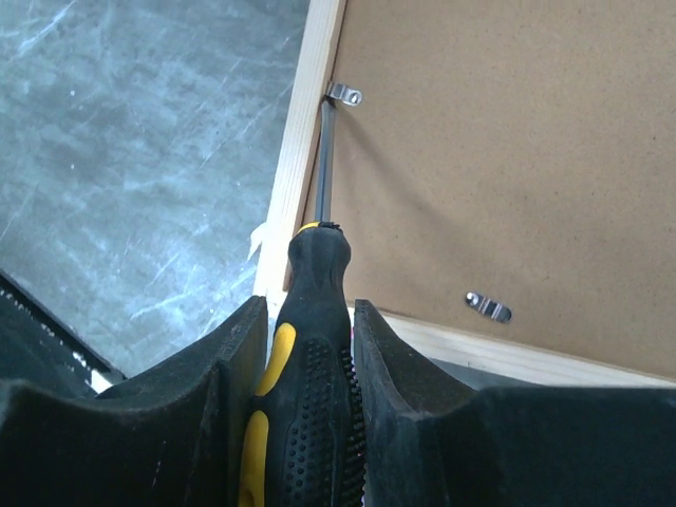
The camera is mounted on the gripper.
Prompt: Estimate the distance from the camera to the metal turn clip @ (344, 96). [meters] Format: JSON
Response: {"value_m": 0.233}

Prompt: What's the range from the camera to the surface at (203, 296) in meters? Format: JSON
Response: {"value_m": 0.253}

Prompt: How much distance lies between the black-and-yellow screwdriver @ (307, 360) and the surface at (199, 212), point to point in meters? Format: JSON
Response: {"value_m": 0.163}

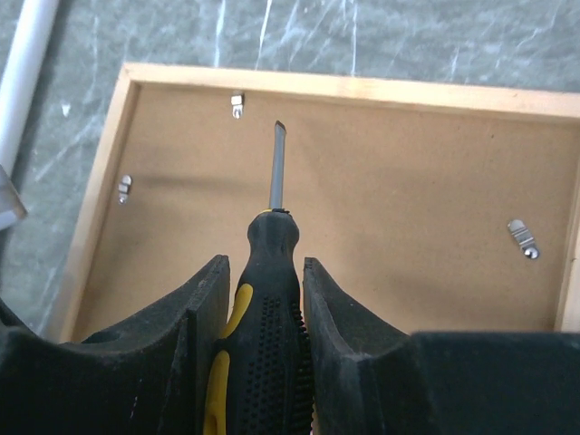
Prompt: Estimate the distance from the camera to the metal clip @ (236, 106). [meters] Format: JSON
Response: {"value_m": 0.282}

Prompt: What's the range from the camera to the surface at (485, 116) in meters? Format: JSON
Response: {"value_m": 0.232}

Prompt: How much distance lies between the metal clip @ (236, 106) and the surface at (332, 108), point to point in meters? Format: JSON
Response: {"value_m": 0.070}

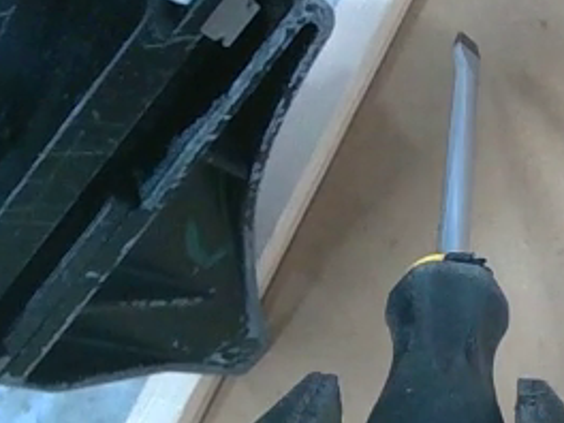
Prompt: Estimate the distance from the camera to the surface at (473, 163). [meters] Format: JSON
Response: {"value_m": 0.237}

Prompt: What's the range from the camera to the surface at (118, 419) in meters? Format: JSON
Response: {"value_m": 0.288}

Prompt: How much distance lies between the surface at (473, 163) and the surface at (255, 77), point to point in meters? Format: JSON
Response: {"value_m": 0.084}

